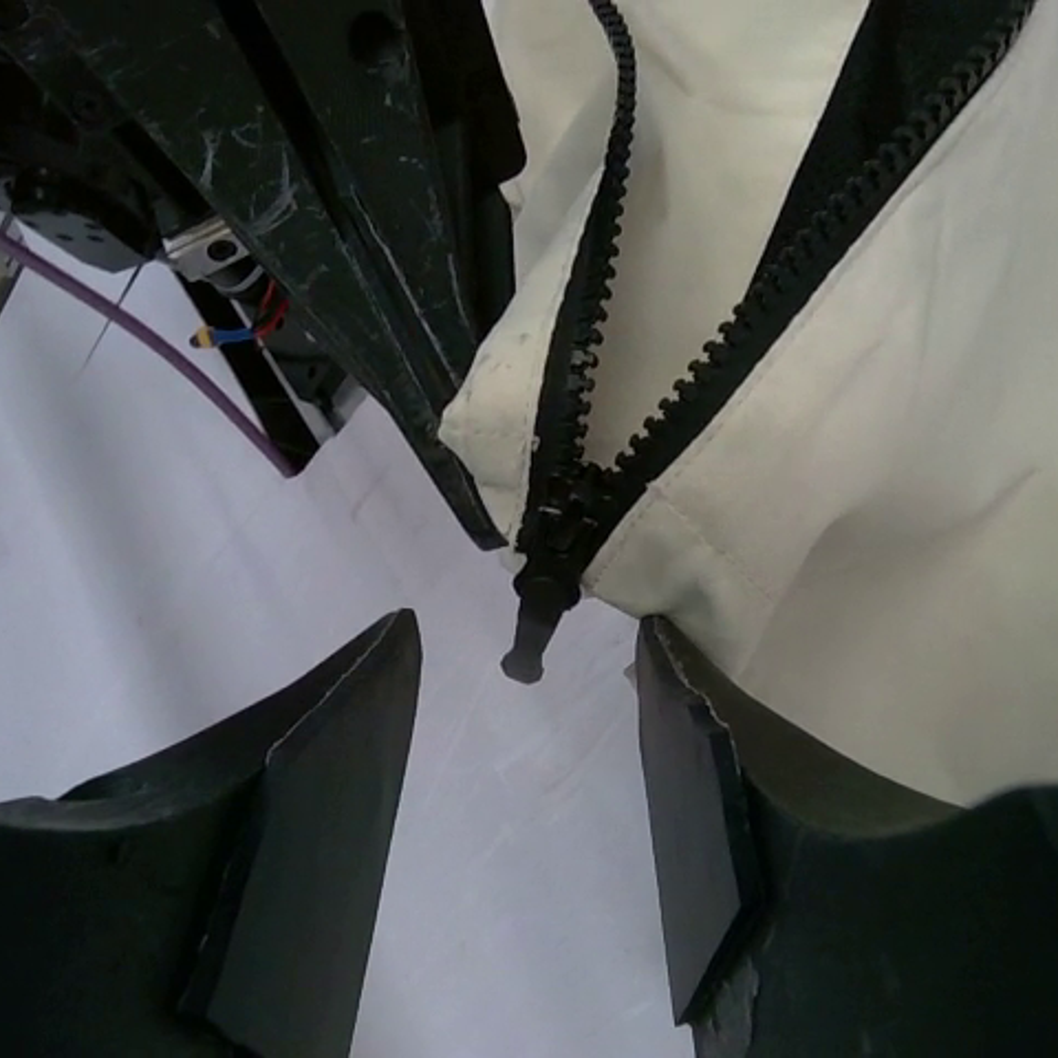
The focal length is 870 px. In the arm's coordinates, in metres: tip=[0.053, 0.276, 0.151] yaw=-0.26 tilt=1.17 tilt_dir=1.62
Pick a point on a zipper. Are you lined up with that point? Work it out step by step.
Zipper: at (602, 243)
Going straight down, the gripper lands at: (528, 638)
Error right in the image: about 0.023 m
Error up in the image: about 0.061 m
Image right, in the arm's axes = (cos(yaw), sin(yaw)) = (cos(-0.26), sin(-0.26)) = (0.966, -0.257)
Image up, in the arm's axes = (-sin(yaw), cos(yaw)) = (0.257, 0.966)
Move = error right * image right + error up * image up = 0.023 * (0.966, -0.257) + 0.061 * (0.257, 0.966) = (0.038, 0.053) m
Goal = tip + move = (0.053, 0.276) + (0.038, 0.053) = (0.091, 0.329) m
Length of the move = sqrt(0.038^2 + 0.053^2) = 0.065 m
Lined up (within 0.02 m)? 0.065 >= 0.02, so no
